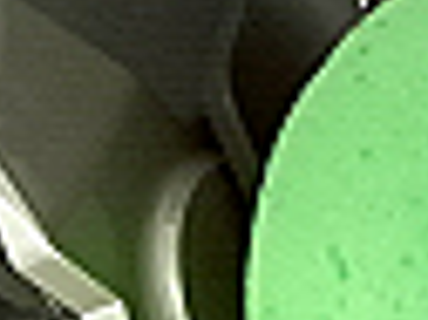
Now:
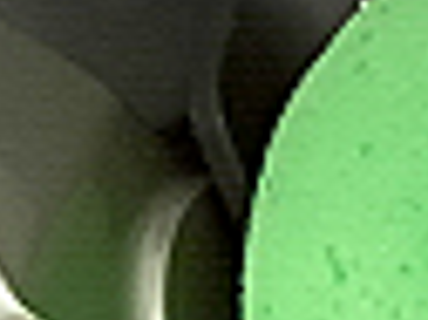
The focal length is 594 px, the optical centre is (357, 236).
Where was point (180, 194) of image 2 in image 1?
[194, 166]
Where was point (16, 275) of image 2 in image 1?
[51, 224]
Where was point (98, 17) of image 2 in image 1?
[128, 24]
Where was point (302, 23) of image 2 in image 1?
[309, 22]
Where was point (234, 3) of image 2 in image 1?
[245, 0]
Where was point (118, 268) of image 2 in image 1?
[138, 225]
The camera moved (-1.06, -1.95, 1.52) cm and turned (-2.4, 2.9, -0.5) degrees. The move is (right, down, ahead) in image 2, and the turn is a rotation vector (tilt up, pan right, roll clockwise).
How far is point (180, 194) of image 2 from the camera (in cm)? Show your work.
Match in image 1: (194, 166)
Lens distortion: small
Corrected for the turn = (194, 166) rotated by (2.4, -2.9, 0.5) degrees = (161, 138)
Parallax in y = 138 - 194 = -56 px
Pixels from centre = 138 - 236 = -98 px
Depth = (focal length · move down - pixels from centre · move ahead) / parallax = (594 · (-1.95) - (-98) · 1.52) / (-56) = (-1158.3 - (-148.96)) / (-56) = -1009.34 / (-56) = 18.0 cm
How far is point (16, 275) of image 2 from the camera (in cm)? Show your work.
Match in image 1: (51, 224)
Lens distortion: small
Corrected for the turn = (51, 224) rotated by (2.4, -2.9, 0.5) degrees = (12, 195)
Parallax in y = 195 - 275 = -80 px
Pixels from centre = 195 - 236 = -41 px
Depth = (focal length · move down - pixels from centre · move ahead) / parallax = (594 · (-1.95) - (-41) · 1.52) / (-80) = (-1158.3 - (-62.32)) / (-80) = -1095.98 / (-80) = 13.7 cm
